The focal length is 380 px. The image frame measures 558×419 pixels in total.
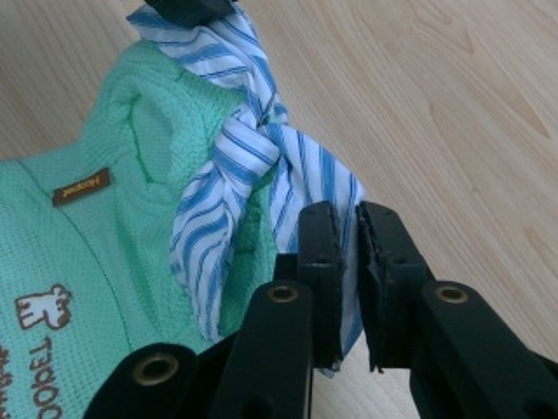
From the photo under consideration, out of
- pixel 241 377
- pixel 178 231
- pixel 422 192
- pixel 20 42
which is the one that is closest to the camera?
pixel 241 377

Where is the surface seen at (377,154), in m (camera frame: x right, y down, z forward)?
(0.056, -0.031, 0.212)

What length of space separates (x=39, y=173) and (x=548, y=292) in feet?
0.907

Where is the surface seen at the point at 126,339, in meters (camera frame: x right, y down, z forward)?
(-0.071, 0.061, 0.184)

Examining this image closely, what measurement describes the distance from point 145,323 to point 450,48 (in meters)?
0.238

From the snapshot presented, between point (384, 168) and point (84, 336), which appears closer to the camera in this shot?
point (84, 336)

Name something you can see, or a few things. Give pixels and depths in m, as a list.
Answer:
- garment [40,262]: 0.195 m

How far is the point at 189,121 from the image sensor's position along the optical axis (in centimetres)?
13.6

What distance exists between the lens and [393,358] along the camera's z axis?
0.243ft

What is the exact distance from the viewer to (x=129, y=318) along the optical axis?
185mm

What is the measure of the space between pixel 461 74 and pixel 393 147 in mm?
70

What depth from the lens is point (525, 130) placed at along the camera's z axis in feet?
0.709

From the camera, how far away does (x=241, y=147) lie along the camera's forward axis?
0.101 metres

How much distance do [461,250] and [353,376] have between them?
8.7 cm

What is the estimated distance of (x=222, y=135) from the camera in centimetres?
10.4

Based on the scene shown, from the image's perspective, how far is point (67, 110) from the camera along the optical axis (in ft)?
0.730

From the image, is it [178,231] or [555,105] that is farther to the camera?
[555,105]

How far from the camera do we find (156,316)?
0.600 ft
